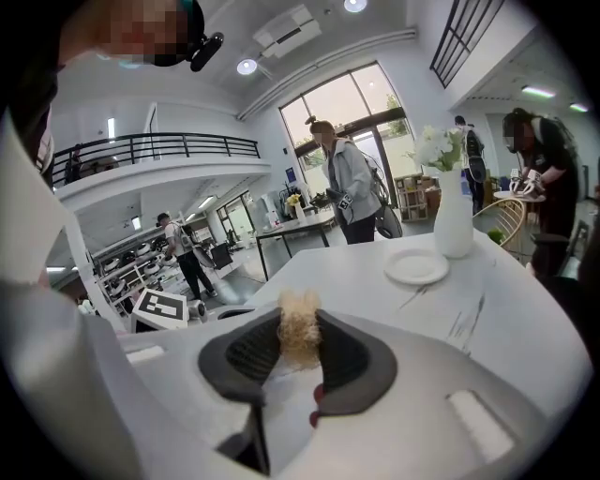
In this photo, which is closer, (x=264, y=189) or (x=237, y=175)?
(x=237, y=175)

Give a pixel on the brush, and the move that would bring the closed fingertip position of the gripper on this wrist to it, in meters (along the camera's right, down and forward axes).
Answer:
(298, 327), offset (0.005, 0.011, -0.013)

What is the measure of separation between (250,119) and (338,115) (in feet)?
10.426

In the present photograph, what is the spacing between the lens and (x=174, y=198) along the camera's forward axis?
3.281 metres

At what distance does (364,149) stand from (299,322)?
461.4cm

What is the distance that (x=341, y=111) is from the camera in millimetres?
3185

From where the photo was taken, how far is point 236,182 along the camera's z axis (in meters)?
4.702

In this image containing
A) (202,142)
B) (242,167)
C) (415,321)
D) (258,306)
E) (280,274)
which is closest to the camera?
(415,321)

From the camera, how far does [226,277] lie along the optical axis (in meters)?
3.064

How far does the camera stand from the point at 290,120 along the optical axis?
3.893 meters

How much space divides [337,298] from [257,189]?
5.450m

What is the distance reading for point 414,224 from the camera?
2277mm

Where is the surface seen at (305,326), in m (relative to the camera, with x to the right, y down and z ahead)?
(0.003, 0.063, 0.094)

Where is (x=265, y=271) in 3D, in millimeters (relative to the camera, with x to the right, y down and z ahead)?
(-540, 482, 2094)

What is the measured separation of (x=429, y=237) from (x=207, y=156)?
4396 millimetres

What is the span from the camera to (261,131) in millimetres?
4168

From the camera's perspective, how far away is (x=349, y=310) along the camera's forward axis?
254 mm

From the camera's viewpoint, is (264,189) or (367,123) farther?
(264,189)
